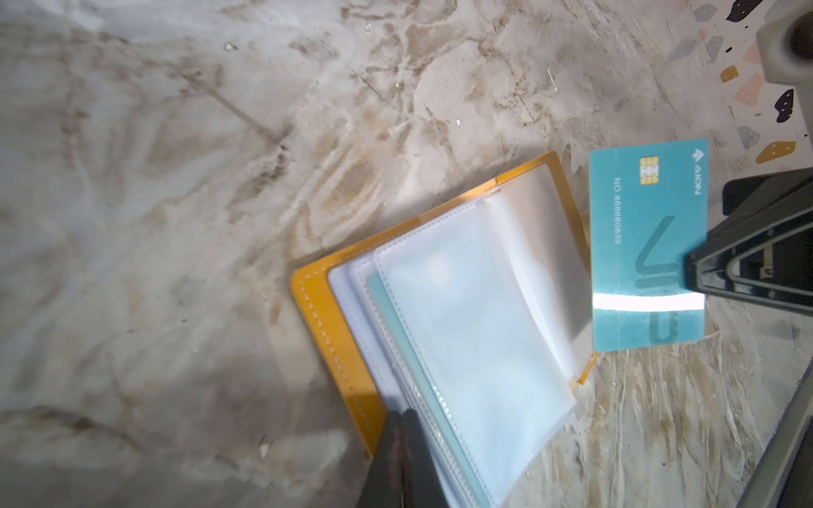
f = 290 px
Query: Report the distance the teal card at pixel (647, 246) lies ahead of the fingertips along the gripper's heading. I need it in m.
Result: 0.060 m
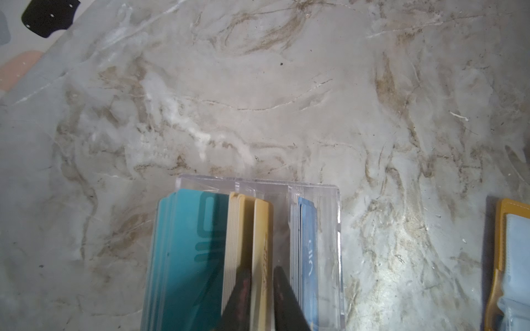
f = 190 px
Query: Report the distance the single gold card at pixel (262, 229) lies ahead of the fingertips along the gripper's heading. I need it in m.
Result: 0.025 m
